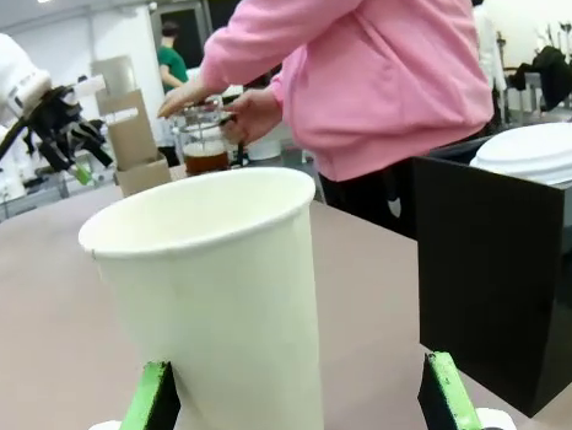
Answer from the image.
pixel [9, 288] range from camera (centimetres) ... 56.1
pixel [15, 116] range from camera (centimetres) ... 71.9
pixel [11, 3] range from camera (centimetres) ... 404.3
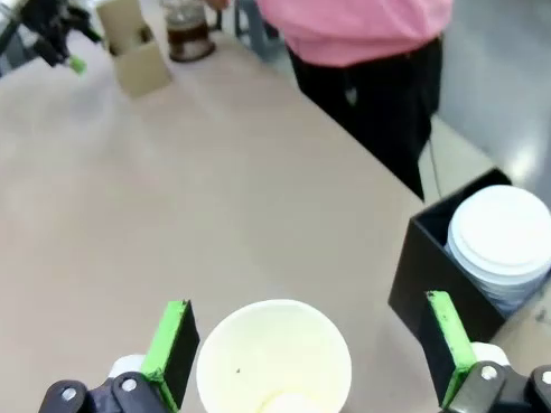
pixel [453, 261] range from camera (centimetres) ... 27.7
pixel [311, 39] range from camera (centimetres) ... 63.6
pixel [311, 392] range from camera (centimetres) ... 35.1
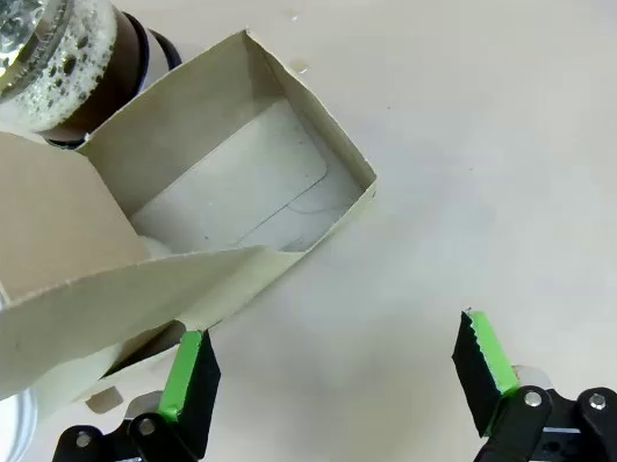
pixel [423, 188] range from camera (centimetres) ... 23.4
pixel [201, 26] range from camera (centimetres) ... 25.9
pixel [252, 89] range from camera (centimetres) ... 22.0
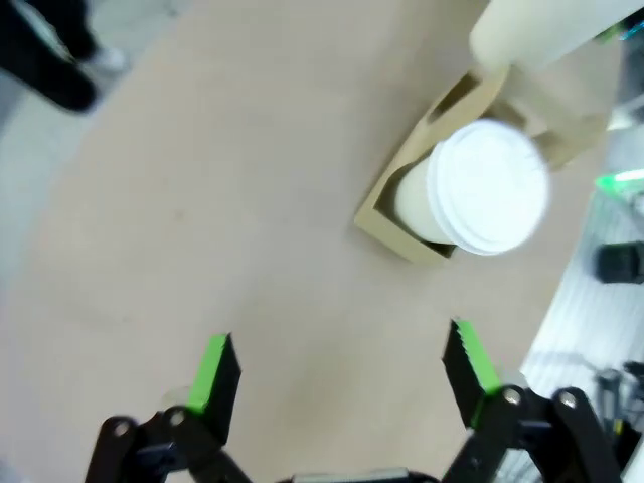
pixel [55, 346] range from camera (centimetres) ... 33.5
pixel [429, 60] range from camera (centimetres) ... 41.1
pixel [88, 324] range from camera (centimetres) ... 34.3
